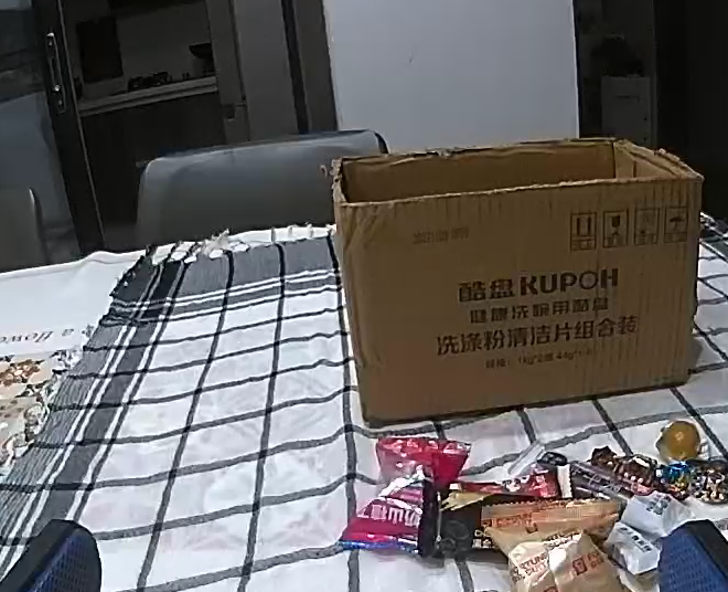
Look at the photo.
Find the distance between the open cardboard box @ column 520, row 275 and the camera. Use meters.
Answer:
0.407 m.
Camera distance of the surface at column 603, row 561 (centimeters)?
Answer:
27.3 cm.
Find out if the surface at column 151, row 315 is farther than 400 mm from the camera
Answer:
Yep.
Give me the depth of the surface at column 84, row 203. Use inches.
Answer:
69.7 in.
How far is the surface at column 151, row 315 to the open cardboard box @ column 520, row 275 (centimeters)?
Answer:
42.0 cm.
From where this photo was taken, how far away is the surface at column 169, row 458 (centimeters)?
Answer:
44.1 cm.
